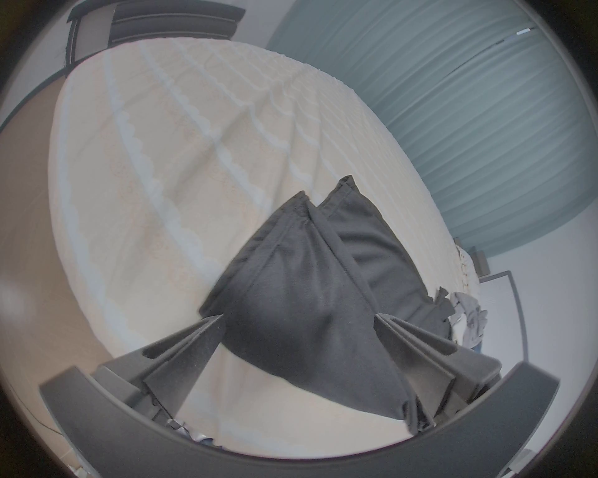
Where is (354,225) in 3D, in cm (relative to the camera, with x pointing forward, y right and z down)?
(21.8, 7.8, -1.9)

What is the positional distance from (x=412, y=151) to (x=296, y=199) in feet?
5.06

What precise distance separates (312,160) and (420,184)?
2.815 feet

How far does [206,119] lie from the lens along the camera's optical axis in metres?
0.14

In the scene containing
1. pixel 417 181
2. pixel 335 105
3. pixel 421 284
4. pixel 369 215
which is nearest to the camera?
pixel 369 215

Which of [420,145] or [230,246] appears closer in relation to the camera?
[230,246]

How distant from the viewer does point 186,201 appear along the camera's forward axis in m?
0.11

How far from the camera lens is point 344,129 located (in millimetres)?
351

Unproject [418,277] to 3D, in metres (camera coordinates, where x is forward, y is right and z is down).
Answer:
(0.295, 0.260, 0.082)

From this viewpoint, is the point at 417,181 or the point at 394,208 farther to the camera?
the point at 417,181

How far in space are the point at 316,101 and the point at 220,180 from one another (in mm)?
372

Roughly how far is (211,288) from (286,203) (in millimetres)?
107

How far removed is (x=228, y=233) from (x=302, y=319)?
9.5cm

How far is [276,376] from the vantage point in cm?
10.7

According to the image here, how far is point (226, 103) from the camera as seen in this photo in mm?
169

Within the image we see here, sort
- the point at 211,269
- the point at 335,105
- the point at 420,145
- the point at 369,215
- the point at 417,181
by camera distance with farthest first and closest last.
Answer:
the point at 420,145
the point at 417,181
the point at 335,105
the point at 369,215
the point at 211,269

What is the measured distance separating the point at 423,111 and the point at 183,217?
165.4 centimetres

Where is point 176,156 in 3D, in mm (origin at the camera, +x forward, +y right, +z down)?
(116, -111, -75)

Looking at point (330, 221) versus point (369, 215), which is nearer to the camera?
point (330, 221)

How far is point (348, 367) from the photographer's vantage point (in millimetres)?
135

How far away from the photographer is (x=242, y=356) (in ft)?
0.33

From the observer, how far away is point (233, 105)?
173mm

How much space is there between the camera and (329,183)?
0.23 meters
